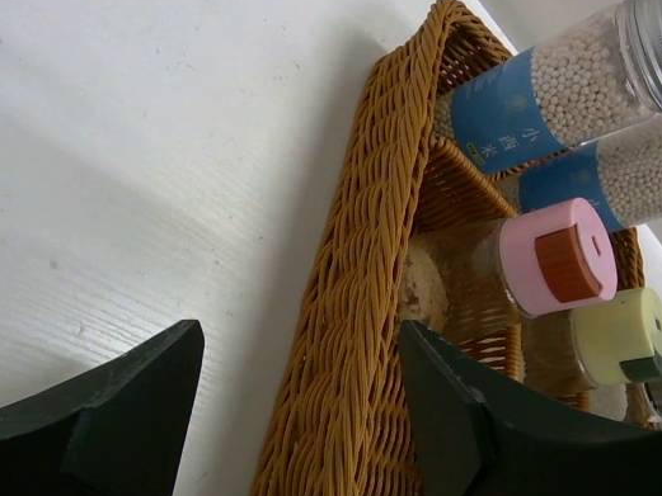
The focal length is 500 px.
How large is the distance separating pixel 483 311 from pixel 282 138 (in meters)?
0.137

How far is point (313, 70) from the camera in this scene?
0.994 ft

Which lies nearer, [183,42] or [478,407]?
[478,407]

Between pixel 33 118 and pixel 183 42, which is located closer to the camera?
pixel 33 118

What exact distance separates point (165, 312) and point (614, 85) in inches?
9.09

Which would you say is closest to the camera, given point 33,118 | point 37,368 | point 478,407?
point 478,407

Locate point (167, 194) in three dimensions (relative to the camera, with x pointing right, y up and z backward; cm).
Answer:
(-7.2, 2.3, -21.5)

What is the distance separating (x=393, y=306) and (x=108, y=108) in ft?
0.475

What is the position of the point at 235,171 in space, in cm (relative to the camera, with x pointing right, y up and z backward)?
(-4.7, 3.7, -24.4)

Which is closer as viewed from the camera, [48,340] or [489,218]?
[48,340]

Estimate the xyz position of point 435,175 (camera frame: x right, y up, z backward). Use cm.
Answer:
(5.7, 4.0, -27.7)

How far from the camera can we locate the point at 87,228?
0.188 m

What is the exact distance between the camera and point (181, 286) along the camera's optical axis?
0.681 feet

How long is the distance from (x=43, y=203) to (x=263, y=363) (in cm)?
11.2

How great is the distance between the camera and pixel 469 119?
29.2cm

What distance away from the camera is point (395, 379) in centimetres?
26.7

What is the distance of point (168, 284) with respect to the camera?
0.670 feet

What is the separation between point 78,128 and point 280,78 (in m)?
0.122

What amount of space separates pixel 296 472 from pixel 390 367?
9.2cm

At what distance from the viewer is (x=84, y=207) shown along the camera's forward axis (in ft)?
0.621

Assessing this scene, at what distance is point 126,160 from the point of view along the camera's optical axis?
0.677 ft

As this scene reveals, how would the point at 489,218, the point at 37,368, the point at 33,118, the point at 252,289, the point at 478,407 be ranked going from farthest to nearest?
the point at 489,218 > the point at 252,289 > the point at 33,118 > the point at 37,368 > the point at 478,407

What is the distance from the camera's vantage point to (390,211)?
0.220m
